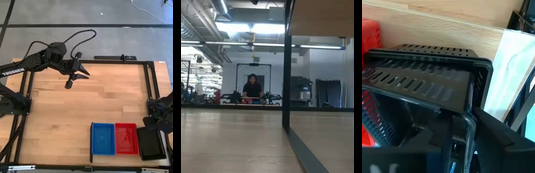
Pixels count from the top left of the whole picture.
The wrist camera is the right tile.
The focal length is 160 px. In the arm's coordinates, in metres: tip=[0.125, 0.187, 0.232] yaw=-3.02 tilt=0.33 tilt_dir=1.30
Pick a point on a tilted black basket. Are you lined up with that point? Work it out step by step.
Tilted black basket: at (415, 91)
Where the gripper would land: (469, 50)
Error right in the image ≈ -0.032 m
Error up in the image ≈ 0.017 m, after correcting for the viewing angle (in raw pixels, the point is below the landing spot)
Image right, in the arm's axes = (cos(yaw), sin(yaw)) = (cos(-3.02), sin(-3.02)) = (-0.993, -0.121)
Image up, in the arm's axes = (-sin(yaw), cos(yaw)) = (0.121, -0.993)
Move = error right × image right + error up × image up = -0.032 × (-0.993, -0.121) + 0.017 × (0.121, -0.993) = (0.034, -0.013) m
New position = tip + move = (0.125, 0.187) + (0.034, -0.013) = (0.159, 0.174) m
Length of the move = √(0.034² + (-0.013)²) = 0.036 m
Lined up (within 0.02 m)? 0.036 ≥ 0.02, so no
